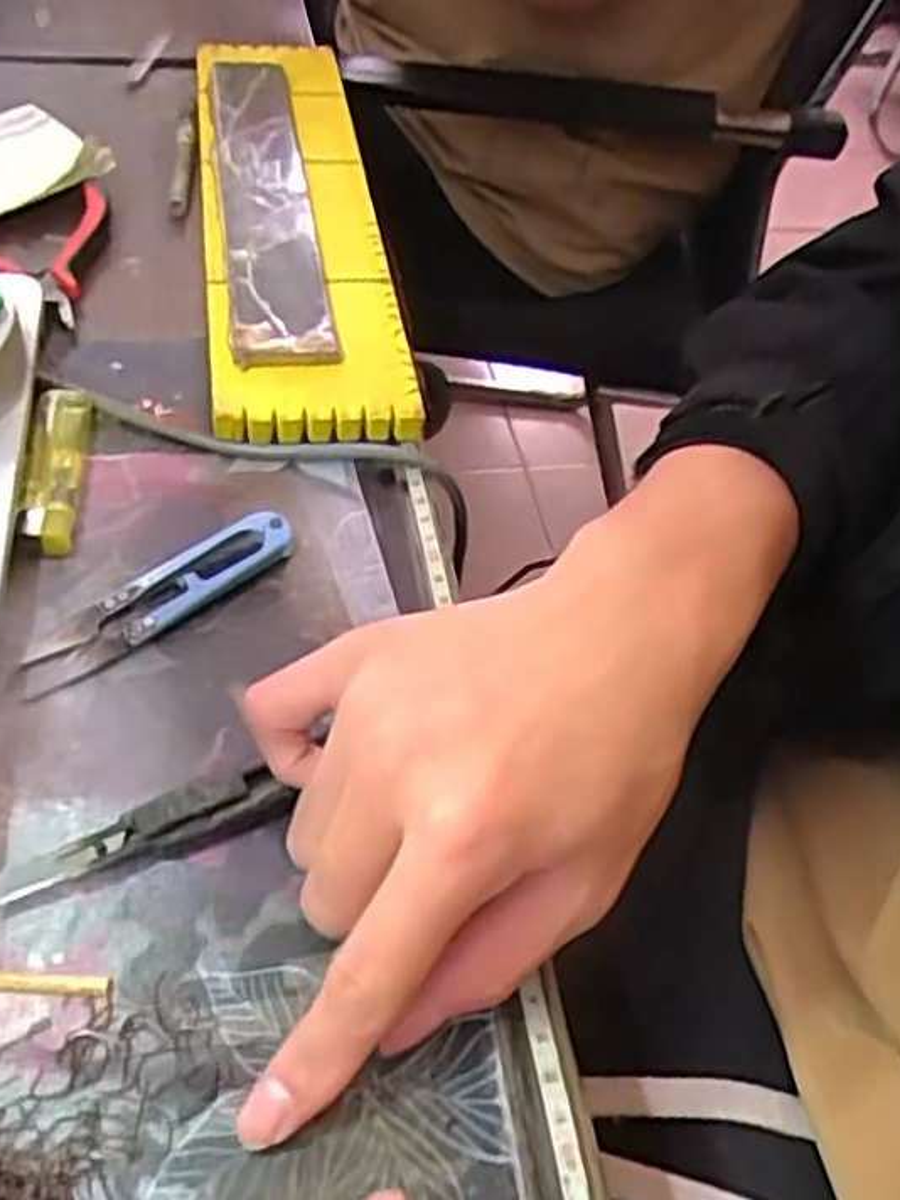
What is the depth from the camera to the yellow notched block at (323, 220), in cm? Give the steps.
Edges: (296, 47), (318, 442)
True span across the view: about 18.2 cm
Span in pixels = sqrt((318 - 296)^2 + (442 - 47)^2) = 396 px
Focal length: about 1070 px
Distance from the camera = focal length * true span / span in pixels = 1070 * 18.2 / 396 = 49.2 cm
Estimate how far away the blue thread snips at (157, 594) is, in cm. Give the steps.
Edges: (25, 684), (289, 521)
True span across the view: about 10.2 cm
Span in pixels = sqrt((289 - 25)^2 + (684 - 521)^2) = 310 px
Distance from the camera = focal length * true span / span in pixels = 1070 * 10.2 / 310 = 35.2 cm
